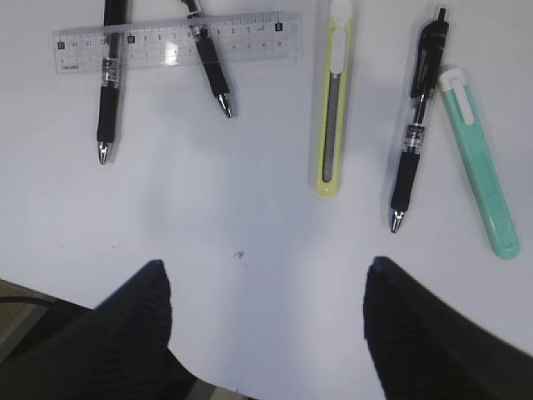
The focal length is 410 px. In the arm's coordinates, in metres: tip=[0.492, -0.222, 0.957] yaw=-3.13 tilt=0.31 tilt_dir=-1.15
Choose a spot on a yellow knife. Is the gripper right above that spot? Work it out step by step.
Yellow knife: at (334, 107)
Where the gripper would land: (288, 186)
Gap right in the picture ≈ 0.030 m
Gap up in the picture ≈ 0.053 m
Picture right, in the arm's axes = (cos(yaw), sin(yaw)) = (cos(-3.13), sin(-3.13)) = (-1.000, -0.012)
Picture up, in the arm's axes = (-sin(yaw), cos(yaw)) = (0.012, -1.000)
Move = gap right × picture right + gap up × picture up = 0.030 × (-1.000, -0.012) + 0.053 × (0.012, -1.000) = (-0.029, -0.053) m
Target = tip + move = (0.492, -0.222) + (-0.029, -0.053) = (0.463, -0.275) m
Length of the move = √((-0.029)² + (-0.053)²) = 0.060 m
Lined up (within 0.02 m)? 0.060 ≥ 0.02, so no
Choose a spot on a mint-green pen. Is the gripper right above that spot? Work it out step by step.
Mint-green pen: at (478, 167)
Where the gripper would land: (288, 186)
Gap right in the picture ≈ 0.120 m
Gap up in the picture ≈ 0.016 m
Picture right, in the arm's axes = (cos(yaw), sin(yaw)) = (cos(-3.13), sin(-3.13)) = (-1.000, -0.012)
Picture up, in the arm's axes = (-sin(yaw), cos(yaw)) = (0.012, -1.000)
Move = gap right × picture right + gap up × picture up = 0.120 × (-1.000, -0.012) + 0.016 × (0.012, -1.000) = (-0.120, -0.017) m
Target = tip + move = (0.492, -0.222) + (-0.120, -0.017) = (0.372, -0.239) m
Length of the move = √((-0.120)² + (-0.017)²) = 0.121 m
Lined up (within 0.02 m)? 0.121 ≥ 0.02, so no
